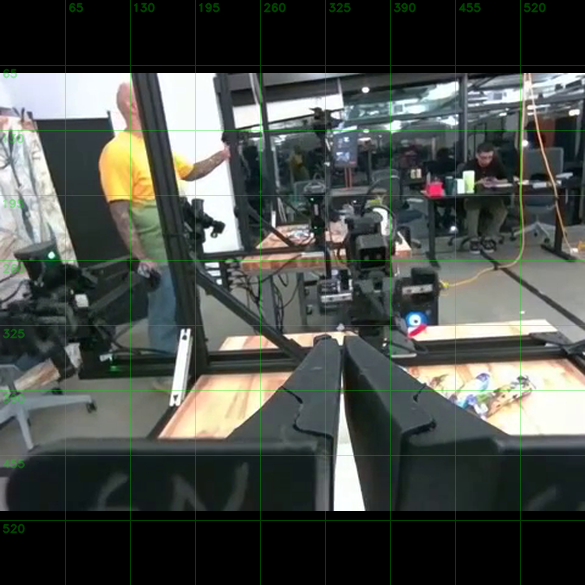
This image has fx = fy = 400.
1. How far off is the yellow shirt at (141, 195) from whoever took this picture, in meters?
1.84 metres
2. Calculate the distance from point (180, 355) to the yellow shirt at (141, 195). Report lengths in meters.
1.28 metres
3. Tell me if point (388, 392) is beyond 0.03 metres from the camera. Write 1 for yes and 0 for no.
1
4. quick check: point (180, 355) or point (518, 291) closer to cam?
point (180, 355)
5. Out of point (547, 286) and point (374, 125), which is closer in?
point (547, 286)
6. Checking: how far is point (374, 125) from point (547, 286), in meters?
2.51 metres
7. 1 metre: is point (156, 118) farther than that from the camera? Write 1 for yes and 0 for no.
0
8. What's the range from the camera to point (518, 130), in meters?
4.05 metres
